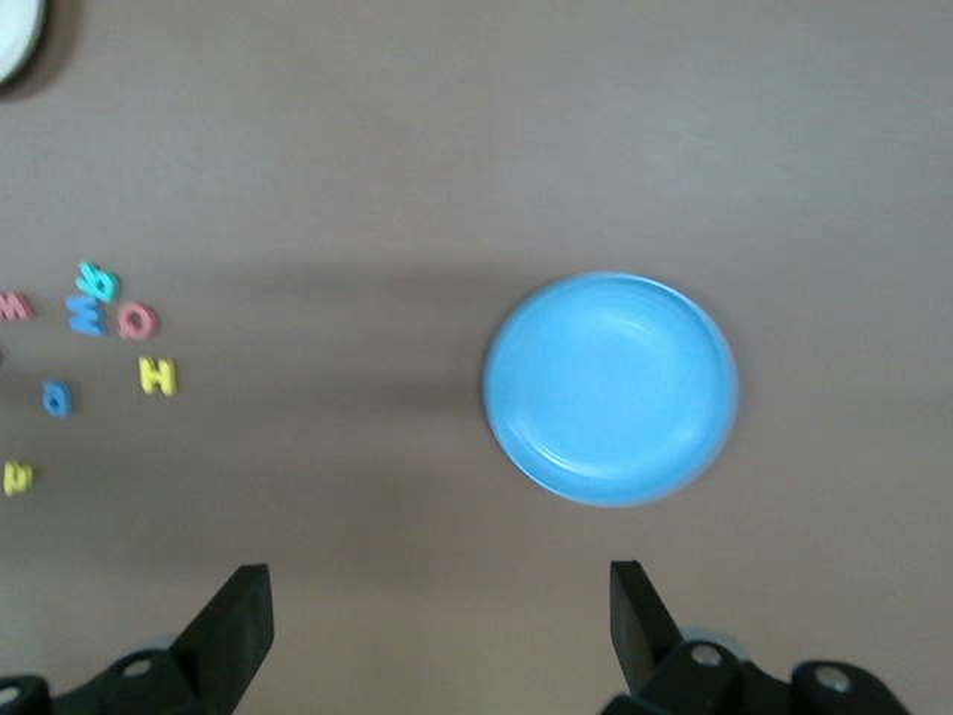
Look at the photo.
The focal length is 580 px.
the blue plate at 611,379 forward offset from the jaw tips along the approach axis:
324 mm
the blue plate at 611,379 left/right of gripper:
right
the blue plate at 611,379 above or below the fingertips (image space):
above
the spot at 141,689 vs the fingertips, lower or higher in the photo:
lower
